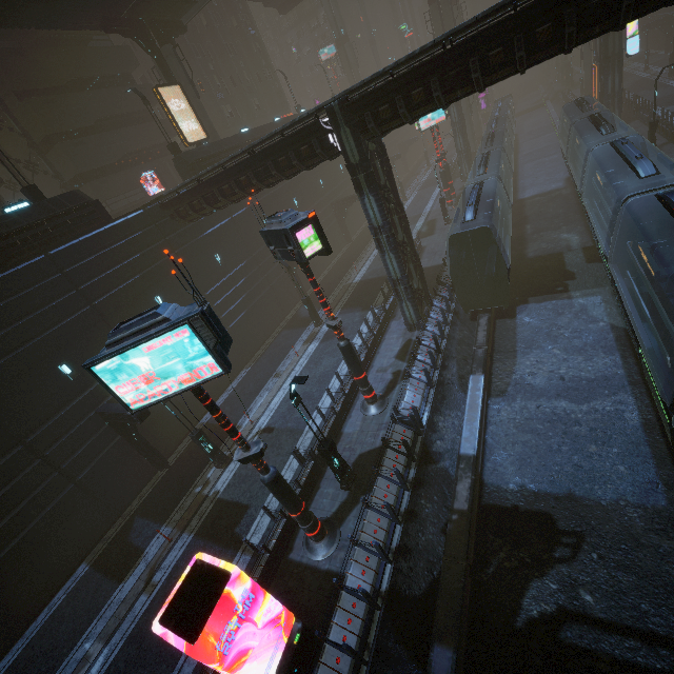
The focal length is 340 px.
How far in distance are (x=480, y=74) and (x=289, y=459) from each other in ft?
55.4

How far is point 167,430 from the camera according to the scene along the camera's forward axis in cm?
1988

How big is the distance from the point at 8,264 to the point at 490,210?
24.5 meters

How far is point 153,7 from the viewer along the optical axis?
79.7 feet

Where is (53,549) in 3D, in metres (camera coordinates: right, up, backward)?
(-12.63, -9.45, -15.00)

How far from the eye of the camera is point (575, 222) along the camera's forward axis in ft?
80.7

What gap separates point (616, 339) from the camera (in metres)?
15.0

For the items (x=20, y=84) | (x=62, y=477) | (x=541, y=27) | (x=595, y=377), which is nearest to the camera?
(x=541, y=27)

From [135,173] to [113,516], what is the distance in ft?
92.2

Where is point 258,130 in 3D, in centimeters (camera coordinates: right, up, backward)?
(-699, 1843, -3002)

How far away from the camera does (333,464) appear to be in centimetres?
1227

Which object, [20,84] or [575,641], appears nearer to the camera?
[575,641]

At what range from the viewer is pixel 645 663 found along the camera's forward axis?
7.62 metres

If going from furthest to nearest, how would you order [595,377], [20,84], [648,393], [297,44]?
[297,44], [20,84], [595,377], [648,393]

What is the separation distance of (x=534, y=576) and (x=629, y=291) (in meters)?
11.2

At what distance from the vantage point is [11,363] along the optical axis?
1426 cm

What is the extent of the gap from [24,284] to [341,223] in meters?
29.7

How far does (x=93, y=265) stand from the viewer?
56.4 ft

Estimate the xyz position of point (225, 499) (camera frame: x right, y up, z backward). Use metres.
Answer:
(-5.03, -7.36, -15.24)

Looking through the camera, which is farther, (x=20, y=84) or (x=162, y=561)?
(x=20, y=84)

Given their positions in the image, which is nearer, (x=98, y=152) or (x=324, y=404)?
(x=324, y=404)

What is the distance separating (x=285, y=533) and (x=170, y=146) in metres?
26.7

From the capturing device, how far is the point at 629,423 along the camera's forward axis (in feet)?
39.0
